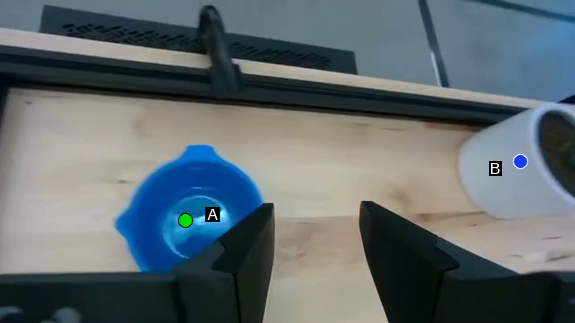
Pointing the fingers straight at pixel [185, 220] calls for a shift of 7 cm to the left and 3 cm down.
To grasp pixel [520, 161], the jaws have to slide right.
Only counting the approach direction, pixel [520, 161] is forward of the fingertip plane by 13 cm.
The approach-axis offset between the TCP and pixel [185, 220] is 5 cm.
